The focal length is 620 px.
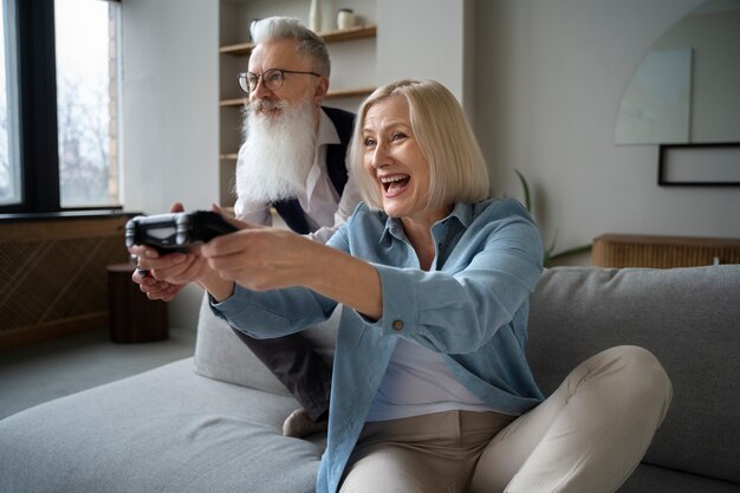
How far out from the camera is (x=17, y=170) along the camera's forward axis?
4.40m

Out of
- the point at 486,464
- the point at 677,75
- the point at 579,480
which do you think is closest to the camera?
the point at 579,480

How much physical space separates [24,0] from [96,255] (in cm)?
184

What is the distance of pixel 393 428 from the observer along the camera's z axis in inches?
46.3

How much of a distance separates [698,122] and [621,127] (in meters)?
0.39

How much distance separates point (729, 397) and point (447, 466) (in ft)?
2.15

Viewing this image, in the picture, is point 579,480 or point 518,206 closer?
point 579,480

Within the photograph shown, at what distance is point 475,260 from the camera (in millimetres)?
1030

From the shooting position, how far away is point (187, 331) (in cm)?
454

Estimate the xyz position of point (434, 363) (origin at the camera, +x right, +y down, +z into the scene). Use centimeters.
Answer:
(12, 22, 117)

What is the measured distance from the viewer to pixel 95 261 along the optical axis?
14.9ft

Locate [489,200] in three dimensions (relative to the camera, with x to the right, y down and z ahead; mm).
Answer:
(249, -96, 1287)

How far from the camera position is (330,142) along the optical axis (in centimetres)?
215

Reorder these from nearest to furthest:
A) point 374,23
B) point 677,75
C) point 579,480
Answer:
point 579,480 < point 677,75 < point 374,23

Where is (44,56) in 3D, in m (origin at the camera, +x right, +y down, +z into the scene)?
(-2.32, -1.35, 4.42)

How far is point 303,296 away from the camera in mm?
1175

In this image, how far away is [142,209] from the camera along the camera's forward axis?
16.1 feet

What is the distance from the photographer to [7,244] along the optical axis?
3916 millimetres

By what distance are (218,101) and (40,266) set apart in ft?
5.45

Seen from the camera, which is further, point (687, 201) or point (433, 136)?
point (687, 201)

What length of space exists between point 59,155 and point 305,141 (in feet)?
10.6

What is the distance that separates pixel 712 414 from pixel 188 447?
1.17m
